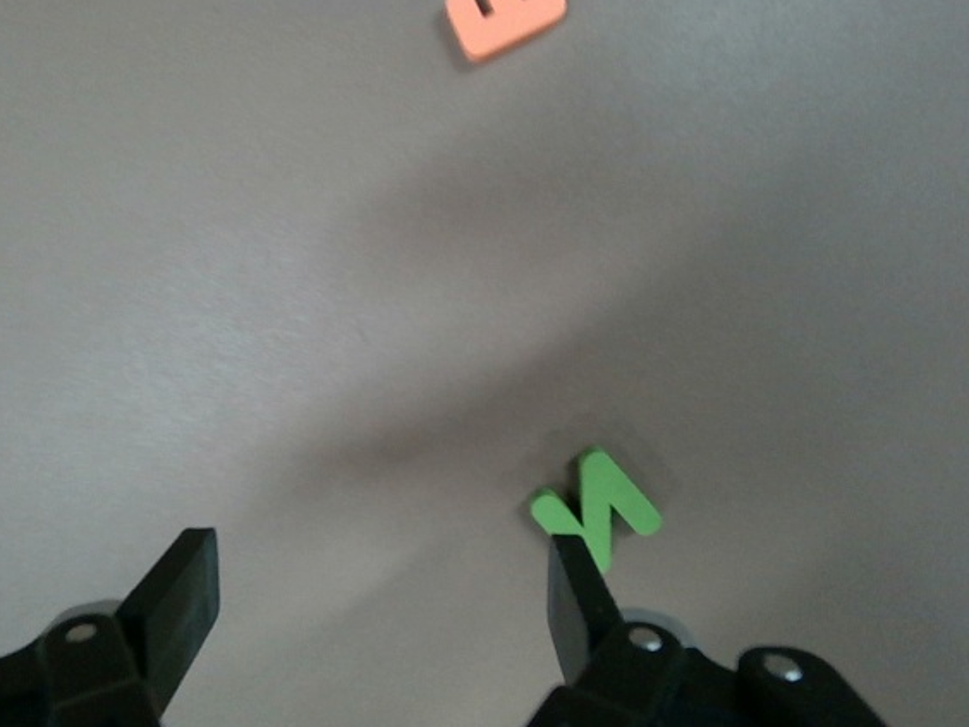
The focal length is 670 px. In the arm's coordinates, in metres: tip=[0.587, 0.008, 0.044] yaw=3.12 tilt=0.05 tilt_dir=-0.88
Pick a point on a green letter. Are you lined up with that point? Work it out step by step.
Green letter: pixel (595, 504)
Where the gripper would land: (397, 509)
Gap right in the image ≈ 0.062 m
Gap up in the image ≈ 0.002 m
Image right, in the arm's axes = (cos(yaw), sin(yaw)) = (cos(3.12), sin(3.12)) = (-1.000, 0.022)
Image up, in the arm's axes = (-sin(yaw), cos(yaw)) = (-0.022, -1.000)
Move = gap right × image right + gap up × image up = 0.062 × (-1.000, 0.022) + 0.002 × (-0.022, -1.000) = (-0.062, -0.001) m
Target = tip + move = (0.587, 0.008) + (-0.062, -0.001) = (0.525, 0.007) m
Distance to move = √((-0.062)² + (-0.001)²) = 0.062 m
Lined up (within 0.02 m)? 0.062 ≥ 0.02, so no
